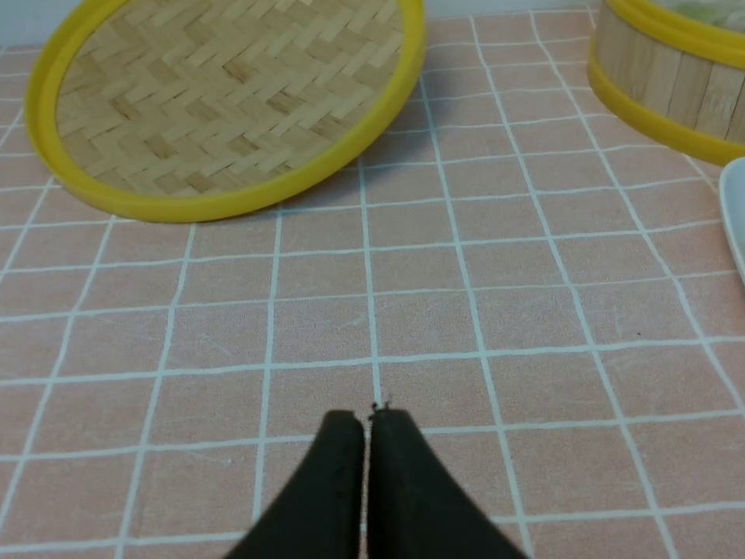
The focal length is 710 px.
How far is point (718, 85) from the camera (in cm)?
38.7
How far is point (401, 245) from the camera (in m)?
0.371
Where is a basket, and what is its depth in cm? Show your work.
Pixel: (732, 95)
Opposite edges: (703, 159), (738, 33)
Size in pixels = sqrt((738 - 703)**2 + (159 - 33)**2) = 131 px
True size ~ 7.1 cm
Distance from the camera = focal length * true size / size in pixels = 710 * 7.1 / 131 = 38.5 cm
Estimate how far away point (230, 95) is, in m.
0.459
